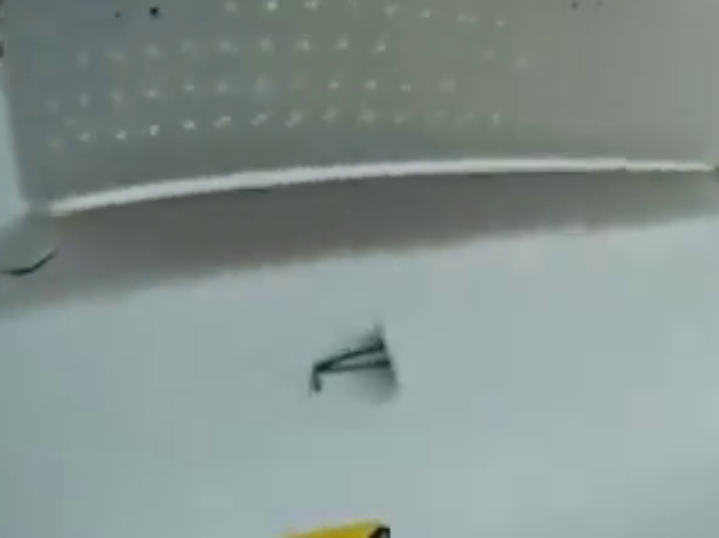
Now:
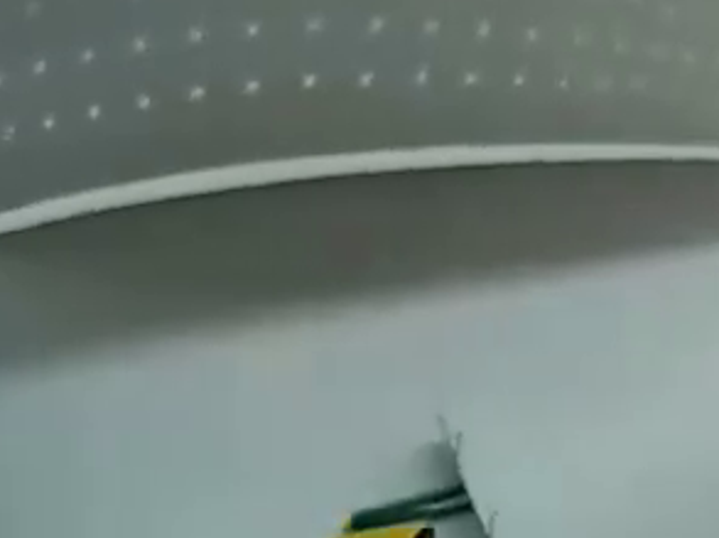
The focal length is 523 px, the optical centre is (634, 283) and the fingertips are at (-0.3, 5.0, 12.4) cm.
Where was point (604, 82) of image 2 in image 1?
[513, 112]
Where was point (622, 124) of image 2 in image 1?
[532, 144]
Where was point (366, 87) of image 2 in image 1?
[335, 120]
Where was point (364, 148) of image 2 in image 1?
[333, 163]
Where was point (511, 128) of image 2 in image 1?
[442, 149]
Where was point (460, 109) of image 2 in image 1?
[402, 135]
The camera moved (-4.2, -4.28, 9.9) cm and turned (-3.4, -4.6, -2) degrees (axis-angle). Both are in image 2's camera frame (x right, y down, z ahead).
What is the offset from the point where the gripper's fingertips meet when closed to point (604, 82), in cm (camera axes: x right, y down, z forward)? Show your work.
Same point in image 1: (513, 112)
Lens distortion: too large to triangulate
Depth ≈ 27.0 cm
Right of the camera ≈ -1.6 cm
Down from the camera ≈ -11.0 cm
From the fingertips = (right, down, depth) - fingertips = (-1.6, -11.0, 27.0) - (-0.3, 5.0, 12.4) = (-1.3, -16.0, 14.6) cm
Between the fingers? no
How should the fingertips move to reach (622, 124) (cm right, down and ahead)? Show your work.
Same point in image 1: (532, 144)
Lens distortion: too large to triangulate
Depth ≈ 30.1 cm
Right of the camera ≈ -0.7 cm
Down from the camera ≈ -9.5 cm
From the fingertips = (right, down, depth) - fingertips = (-0.7, -9.5, 30.1) - (-0.3, 5.0, 12.4) = (-0.4, -14.5, 17.7) cm
Between the fingers? no
